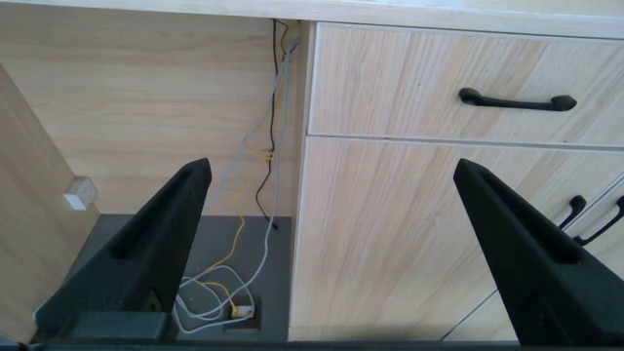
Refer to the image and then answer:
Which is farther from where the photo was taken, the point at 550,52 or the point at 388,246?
the point at 388,246

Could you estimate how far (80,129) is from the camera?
0.99 metres

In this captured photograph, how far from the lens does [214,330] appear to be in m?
1.04

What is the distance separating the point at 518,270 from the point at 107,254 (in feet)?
0.36

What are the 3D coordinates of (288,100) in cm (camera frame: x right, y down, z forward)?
(-6.6, -24.5, 91.0)

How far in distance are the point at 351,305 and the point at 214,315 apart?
537mm

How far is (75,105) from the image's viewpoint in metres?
0.92

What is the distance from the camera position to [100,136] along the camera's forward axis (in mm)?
1005

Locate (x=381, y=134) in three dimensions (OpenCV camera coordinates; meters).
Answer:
(0.079, -0.063, 0.373)

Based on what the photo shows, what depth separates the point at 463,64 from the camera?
1.026 ft

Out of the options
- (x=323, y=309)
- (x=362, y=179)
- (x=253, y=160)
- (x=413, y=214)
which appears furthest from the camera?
(x=253, y=160)

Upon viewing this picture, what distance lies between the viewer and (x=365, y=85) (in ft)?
1.07

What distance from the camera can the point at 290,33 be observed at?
762 mm

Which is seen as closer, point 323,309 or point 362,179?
point 362,179

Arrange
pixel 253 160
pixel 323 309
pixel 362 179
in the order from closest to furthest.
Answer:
pixel 362 179
pixel 323 309
pixel 253 160

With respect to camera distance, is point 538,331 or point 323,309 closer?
point 538,331

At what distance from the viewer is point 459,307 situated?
2.491ft

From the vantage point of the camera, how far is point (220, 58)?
2.706 ft

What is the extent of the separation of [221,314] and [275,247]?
0.937 feet

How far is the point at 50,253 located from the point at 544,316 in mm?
1293

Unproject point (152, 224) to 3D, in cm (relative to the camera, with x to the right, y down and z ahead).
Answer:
(-4.6, 1.0, 9.6)

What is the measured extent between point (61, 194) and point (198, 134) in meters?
0.49

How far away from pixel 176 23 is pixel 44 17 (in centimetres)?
29.7
